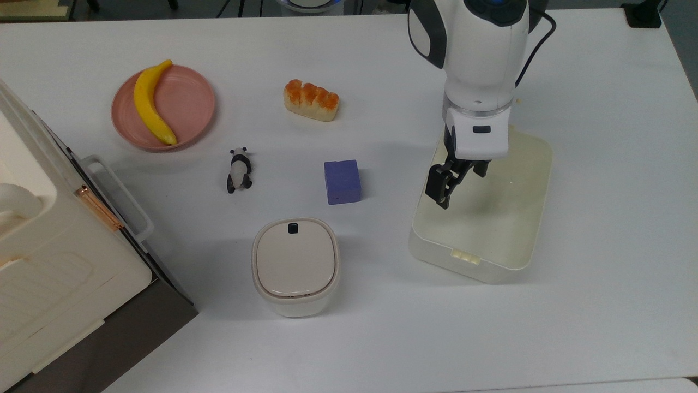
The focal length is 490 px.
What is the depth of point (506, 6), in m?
0.513
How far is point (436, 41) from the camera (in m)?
0.586
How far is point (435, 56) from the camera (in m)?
0.603
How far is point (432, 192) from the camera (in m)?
0.734
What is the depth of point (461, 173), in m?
0.721
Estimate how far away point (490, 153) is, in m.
0.598
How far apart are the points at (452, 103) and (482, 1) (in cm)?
13.3
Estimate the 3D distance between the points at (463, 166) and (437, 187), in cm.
5.0
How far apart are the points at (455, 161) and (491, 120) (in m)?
0.106
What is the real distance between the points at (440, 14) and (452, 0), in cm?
2.8
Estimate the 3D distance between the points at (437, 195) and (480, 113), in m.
0.161
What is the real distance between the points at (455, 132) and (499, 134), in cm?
5.3
